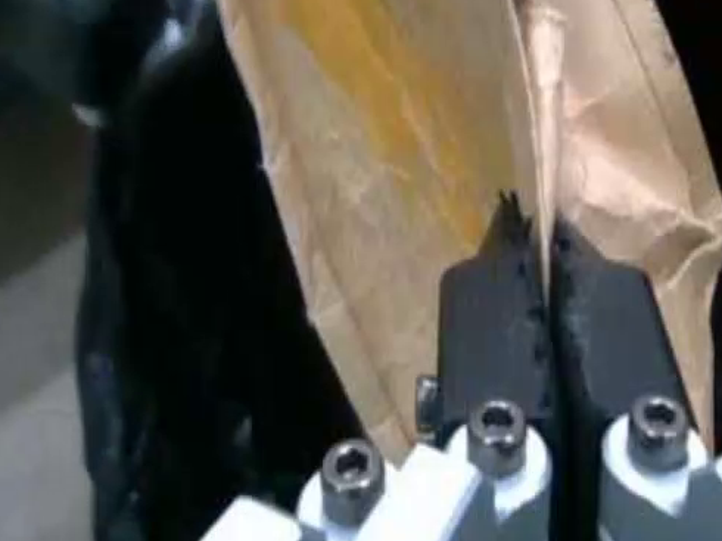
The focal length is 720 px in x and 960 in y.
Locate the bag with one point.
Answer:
(419,27)

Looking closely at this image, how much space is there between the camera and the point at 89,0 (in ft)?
0.611

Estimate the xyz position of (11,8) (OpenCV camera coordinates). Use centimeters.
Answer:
(-8.2, -4.7, 18.4)

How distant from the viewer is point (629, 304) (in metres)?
0.111

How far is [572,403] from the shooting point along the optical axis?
10.1cm

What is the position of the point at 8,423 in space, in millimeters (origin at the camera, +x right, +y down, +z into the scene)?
(-315, 104, 706)

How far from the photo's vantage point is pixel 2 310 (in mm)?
799

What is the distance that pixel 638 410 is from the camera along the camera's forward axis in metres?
0.091

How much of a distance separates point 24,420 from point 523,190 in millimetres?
668

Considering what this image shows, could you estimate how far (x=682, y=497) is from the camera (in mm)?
85

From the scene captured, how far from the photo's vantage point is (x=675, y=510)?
0.277 feet

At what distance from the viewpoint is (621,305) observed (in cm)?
11.0

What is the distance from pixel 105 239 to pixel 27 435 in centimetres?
53.6
